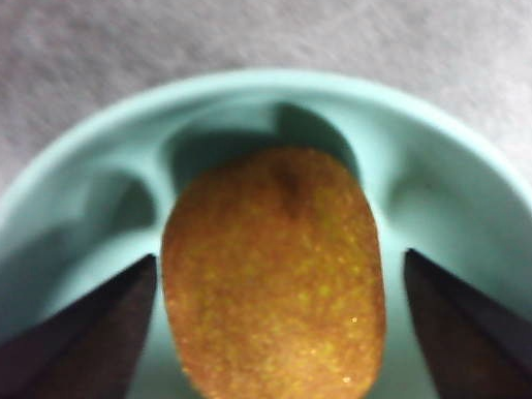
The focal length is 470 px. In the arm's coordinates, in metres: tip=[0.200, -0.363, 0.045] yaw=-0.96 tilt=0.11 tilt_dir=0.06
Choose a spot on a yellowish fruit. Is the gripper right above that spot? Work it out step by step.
Yellowish fruit: pixel (275, 264)
Spot straight below the gripper: (286, 264)
Offset right in the picture ≈ -0.004 m
Offset up in the picture ≈ 0.014 m
Picture right, in the arm's axes = (cos(yaw), sin(yaw)) = (cos(-0.96), sin(-0.96)) = (0.574, -0.819)
Picture up, in the arm's axes = (-sin(yaw), cos(yaw)) = (0.819, 0.574)
Move = offset right × picture right + offset up × picture up = -0.004 × (0.574, -0.819) + 0.014 × (0.819, 0.574) = (0.009, 0.011) m
Target = tip + move = (0.200, -0.363) + (0.009, 0.011) = (0.209, -0.352) m
Distance to move = √(0.009² + 0.011²) = 0.014 m
Lined up (within 0.02 m)? 0.014 < 0.02, so yes
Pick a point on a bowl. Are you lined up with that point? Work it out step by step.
Bowl: pixel (460, 173)
Spot straight below the gripper: (286, 264)
Offset right in the picture ≈ 0.047 m
Offset up in the picture ≈ 0.022 m
Picture right, in the arm's axes = (cos(yaw), sin(yaw)) = (cos(-0.96), sin(-0.96)) = (0.574, -0.819)
Picture up, in the arm's axes = (-sin(yaw), cos(yaw)) = (0.819, 0.574)
Move = offset right × picture right + offset up × picture up = 0.047 × (0.574, -0.819) + 0.022 × (0.819, 0.574) = (0.045, -0.026) m
Target = tip + move = (0.200, -0.363) + (0.045, -0.026) = (0.245, -0.389) m
Distance to move = √(0.045² + (-0.026)²) = 0.052 m
Lined up (within 0.02 m)? 0.052 ≥ 0.02, so no
